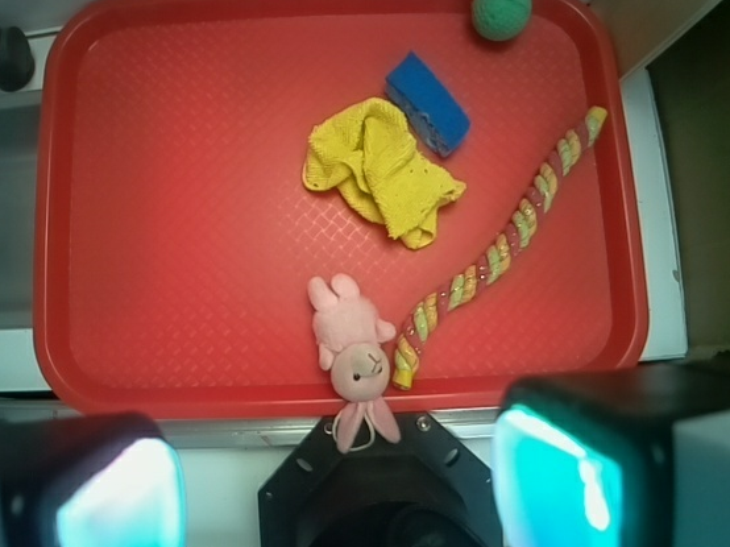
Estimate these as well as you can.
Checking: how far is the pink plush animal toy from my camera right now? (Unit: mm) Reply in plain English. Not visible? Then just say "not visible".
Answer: Estimated at 252 millimetres.
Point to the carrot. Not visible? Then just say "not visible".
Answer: not visible
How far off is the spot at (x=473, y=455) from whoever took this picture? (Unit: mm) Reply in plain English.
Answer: It's 266 millimetres away.
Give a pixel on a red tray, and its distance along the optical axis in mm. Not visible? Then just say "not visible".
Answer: (x=206, y=230), 291 millimetres
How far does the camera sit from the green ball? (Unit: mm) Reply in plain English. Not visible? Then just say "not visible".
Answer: Looks like 285 millimetres.
